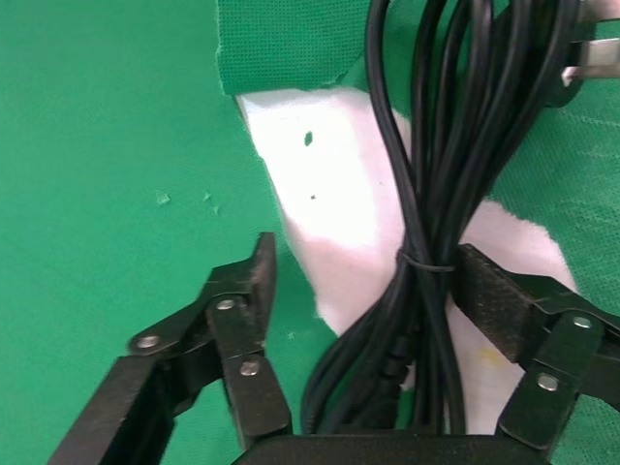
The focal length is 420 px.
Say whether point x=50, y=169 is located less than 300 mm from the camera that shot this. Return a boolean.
True
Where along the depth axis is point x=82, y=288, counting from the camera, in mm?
232
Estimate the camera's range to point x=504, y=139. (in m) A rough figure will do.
0.13
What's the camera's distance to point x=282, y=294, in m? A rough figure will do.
0.19
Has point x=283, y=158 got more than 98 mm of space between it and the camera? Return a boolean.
True
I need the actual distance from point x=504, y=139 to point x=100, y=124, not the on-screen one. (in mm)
191
